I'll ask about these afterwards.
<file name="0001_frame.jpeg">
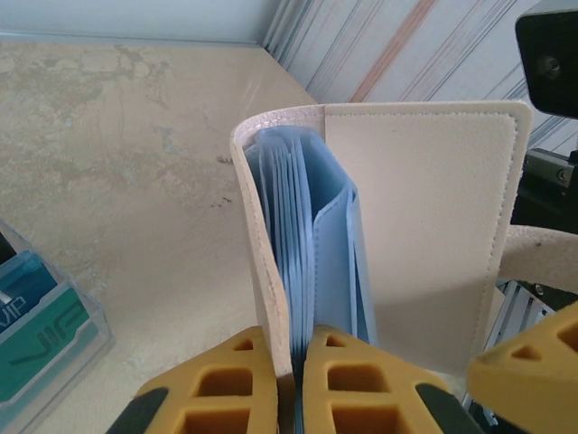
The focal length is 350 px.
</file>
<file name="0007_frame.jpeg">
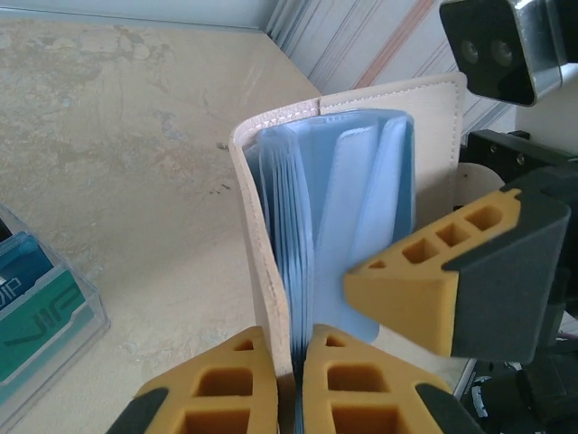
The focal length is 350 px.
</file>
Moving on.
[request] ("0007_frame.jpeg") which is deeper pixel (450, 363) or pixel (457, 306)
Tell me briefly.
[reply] Pixel (450, 363), it's more distant.
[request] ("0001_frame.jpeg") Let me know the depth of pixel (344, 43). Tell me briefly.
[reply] Estimated at 29.3 in.
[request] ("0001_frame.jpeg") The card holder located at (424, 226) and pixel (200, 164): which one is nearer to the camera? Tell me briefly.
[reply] The nearer one is the card holder located at (424, 226).
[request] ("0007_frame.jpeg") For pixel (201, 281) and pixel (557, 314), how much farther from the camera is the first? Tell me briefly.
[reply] Close to 9.2 in.
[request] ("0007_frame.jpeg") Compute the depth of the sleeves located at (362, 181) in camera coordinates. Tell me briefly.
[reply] Around 4.1 in.
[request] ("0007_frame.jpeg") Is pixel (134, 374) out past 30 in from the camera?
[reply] nope
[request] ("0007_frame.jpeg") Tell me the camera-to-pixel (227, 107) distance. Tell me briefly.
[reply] 21.8 in, roughly.
